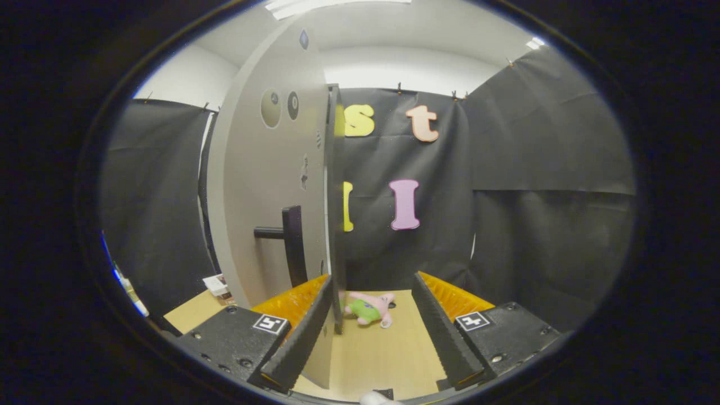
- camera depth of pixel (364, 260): 1084 millimetres
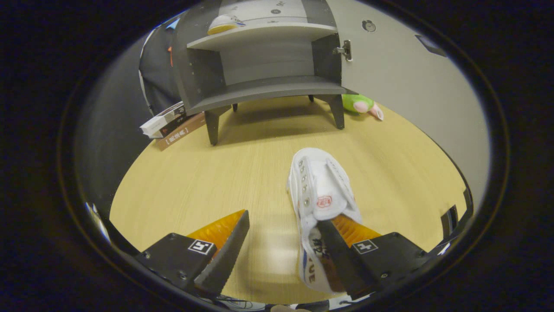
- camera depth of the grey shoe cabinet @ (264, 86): 286 millimetres
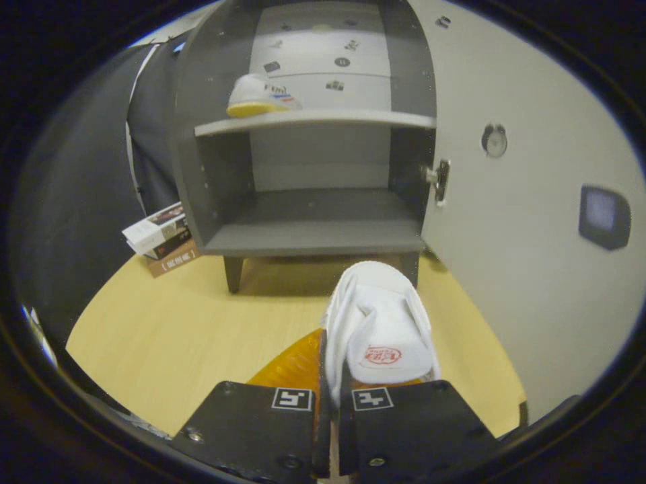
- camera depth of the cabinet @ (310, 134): 467 millimetres
